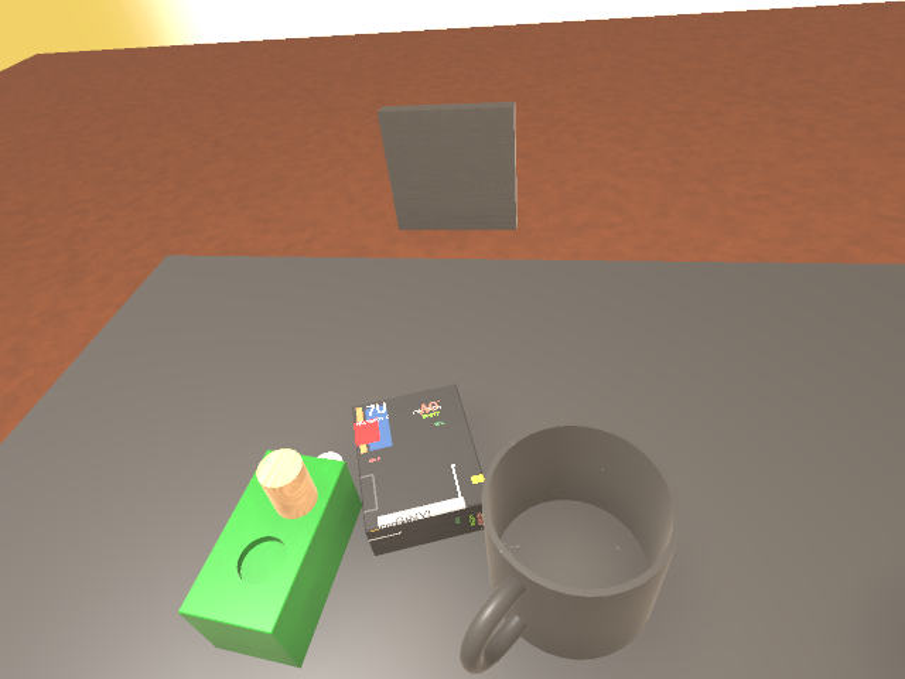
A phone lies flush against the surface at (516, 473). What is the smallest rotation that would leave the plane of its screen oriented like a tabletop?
90°
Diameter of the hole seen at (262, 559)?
2.5 cm
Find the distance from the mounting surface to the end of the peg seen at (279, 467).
3.0 cm
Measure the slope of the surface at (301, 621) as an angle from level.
90°
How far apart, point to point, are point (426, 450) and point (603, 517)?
11.0 cm
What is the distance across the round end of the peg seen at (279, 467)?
2.3 cm
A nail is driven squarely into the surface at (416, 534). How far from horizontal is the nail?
0°
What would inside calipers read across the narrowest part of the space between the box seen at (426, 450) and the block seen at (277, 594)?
0.4 cm
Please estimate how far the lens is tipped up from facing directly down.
47°
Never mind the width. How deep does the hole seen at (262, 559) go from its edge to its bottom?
0.5 cm
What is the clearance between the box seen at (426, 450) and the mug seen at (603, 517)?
0.5 cm
